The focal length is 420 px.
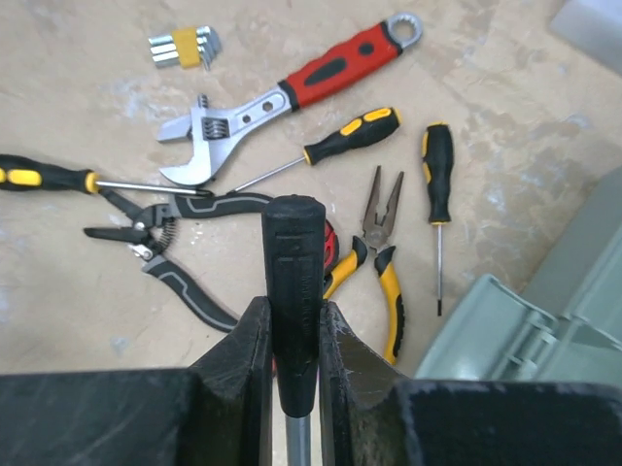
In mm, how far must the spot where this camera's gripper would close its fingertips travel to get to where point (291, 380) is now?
23

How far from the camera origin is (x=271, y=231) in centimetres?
11.8

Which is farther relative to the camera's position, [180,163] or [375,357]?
[180,163]

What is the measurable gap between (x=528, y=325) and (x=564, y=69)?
0.819 feet

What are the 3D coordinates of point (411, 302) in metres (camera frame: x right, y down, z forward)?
(0.083, 0.058, 0.350)

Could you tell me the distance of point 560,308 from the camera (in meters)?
0.26

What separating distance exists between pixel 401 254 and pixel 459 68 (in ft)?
0.56

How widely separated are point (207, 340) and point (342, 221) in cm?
15.0

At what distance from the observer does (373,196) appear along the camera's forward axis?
1.153 ft

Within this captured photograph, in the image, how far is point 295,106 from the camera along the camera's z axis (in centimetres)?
35.7

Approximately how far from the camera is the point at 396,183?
0.35 metres

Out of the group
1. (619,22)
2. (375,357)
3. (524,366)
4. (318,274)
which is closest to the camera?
(375,357)

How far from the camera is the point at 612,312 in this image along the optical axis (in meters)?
0.35

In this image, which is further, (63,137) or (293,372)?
(63,137)

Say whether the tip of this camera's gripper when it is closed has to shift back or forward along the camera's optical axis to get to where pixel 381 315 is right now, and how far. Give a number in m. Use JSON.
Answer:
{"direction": "forward", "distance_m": 0.201}

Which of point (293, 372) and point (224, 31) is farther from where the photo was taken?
point (224, 31)

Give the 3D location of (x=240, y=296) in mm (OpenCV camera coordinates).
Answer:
(-59, 53, 351)

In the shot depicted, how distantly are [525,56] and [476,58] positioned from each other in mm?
43

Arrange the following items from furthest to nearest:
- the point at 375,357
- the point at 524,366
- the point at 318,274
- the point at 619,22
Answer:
1. the point at 619,22
2. the point at 524,366
3. the point at 318,274
4. the point at 375,357

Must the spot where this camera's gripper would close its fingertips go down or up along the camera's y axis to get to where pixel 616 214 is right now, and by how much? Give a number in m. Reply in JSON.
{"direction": "up", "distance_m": 0.040}

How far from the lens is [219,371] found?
3.22 inches

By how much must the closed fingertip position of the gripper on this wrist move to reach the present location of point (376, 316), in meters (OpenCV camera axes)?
(0.058, 0.041, 0.201)

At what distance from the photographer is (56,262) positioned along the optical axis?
35.4cm

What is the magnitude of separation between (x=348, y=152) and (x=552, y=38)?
20.9 cm

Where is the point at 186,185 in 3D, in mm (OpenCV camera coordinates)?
(-104, -39, 351)

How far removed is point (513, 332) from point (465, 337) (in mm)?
31

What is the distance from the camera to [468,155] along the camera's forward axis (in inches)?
14.31
